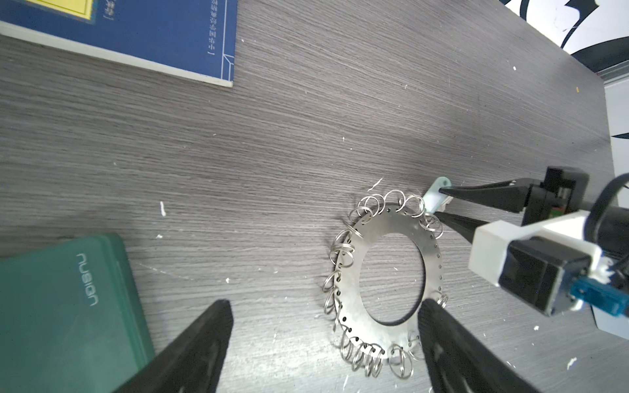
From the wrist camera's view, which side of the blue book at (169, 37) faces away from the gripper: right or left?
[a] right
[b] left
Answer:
[b]
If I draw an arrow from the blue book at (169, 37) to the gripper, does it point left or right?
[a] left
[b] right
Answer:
[b]
